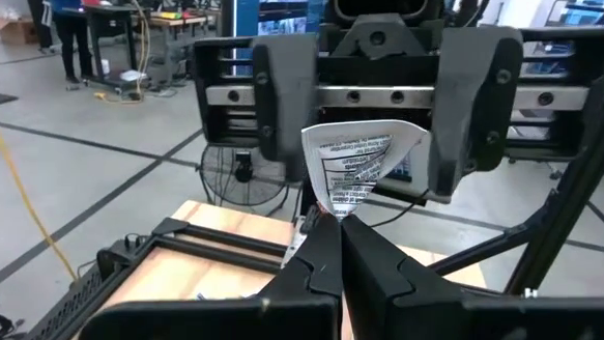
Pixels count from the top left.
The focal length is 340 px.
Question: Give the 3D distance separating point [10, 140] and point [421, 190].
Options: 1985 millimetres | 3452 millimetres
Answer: 3452 millimetres

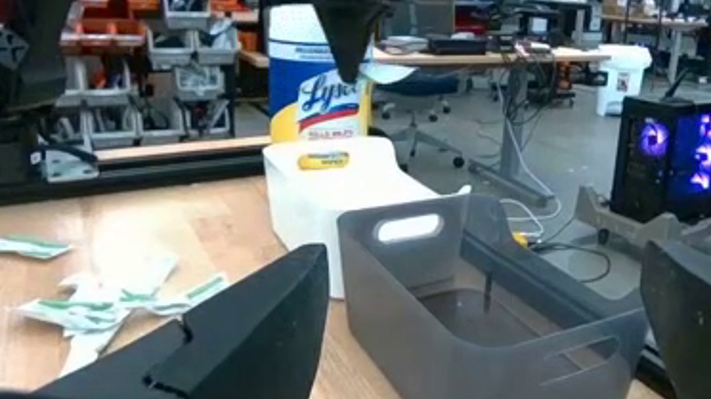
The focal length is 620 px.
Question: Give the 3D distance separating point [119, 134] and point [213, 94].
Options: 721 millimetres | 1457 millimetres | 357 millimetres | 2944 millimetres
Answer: 357 millimetres

